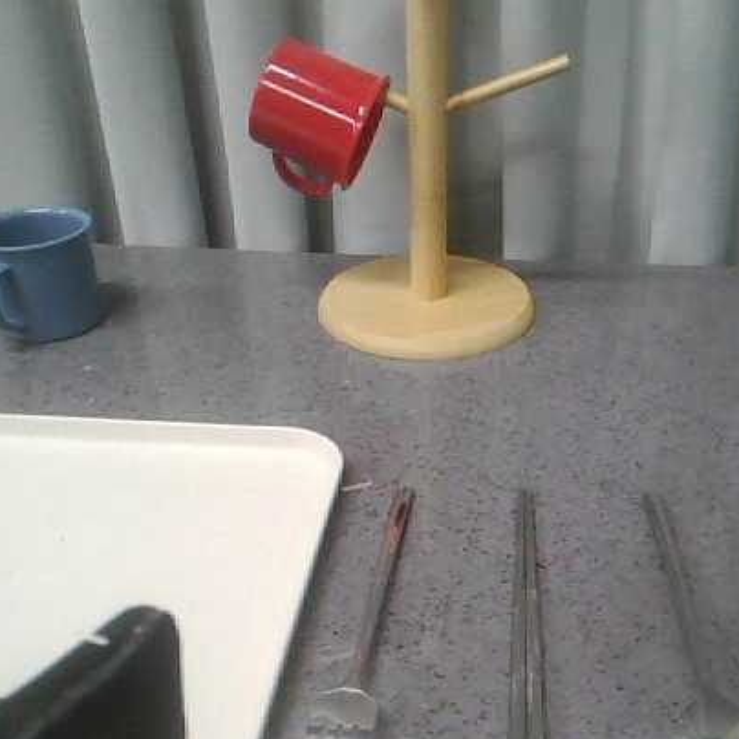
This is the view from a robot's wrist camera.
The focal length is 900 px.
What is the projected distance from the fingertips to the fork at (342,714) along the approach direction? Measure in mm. 180 millimeters
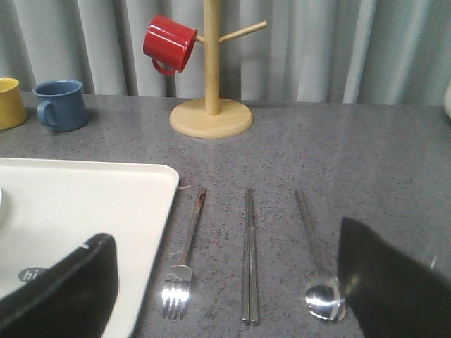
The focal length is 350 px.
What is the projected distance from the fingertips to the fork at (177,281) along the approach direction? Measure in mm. 173 millimeters
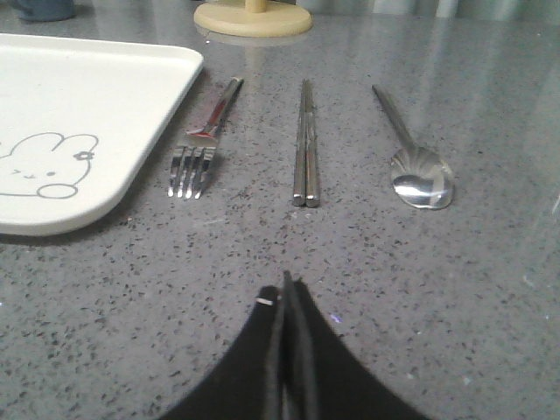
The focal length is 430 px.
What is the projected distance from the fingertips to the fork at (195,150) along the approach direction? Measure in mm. 153 millimeters
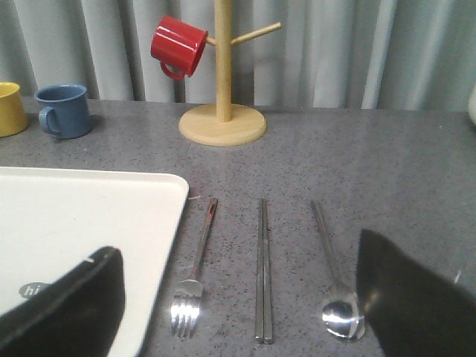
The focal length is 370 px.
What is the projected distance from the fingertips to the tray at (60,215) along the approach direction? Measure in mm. 281 millimeters
